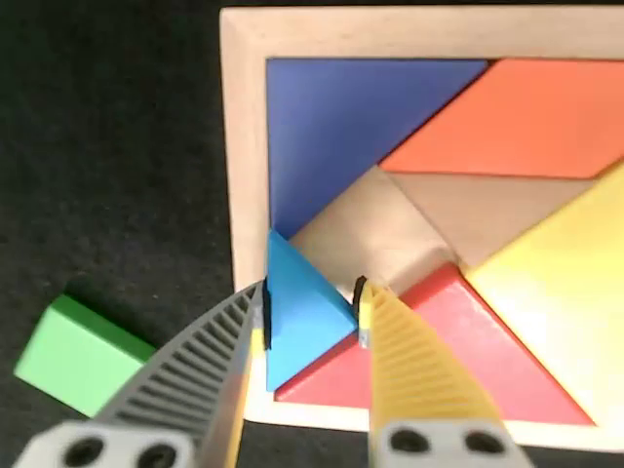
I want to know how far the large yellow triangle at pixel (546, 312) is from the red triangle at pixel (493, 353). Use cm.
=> around 1.8 centimetres
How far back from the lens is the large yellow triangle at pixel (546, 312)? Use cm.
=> around 12.0 centimetres
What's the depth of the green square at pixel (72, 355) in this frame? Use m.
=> around 0.142 metres
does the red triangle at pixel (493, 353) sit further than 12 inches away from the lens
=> no
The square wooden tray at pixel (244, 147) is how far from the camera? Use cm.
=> around 11.2 centimetres
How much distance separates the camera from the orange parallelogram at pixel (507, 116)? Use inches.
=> around 4.1 inches
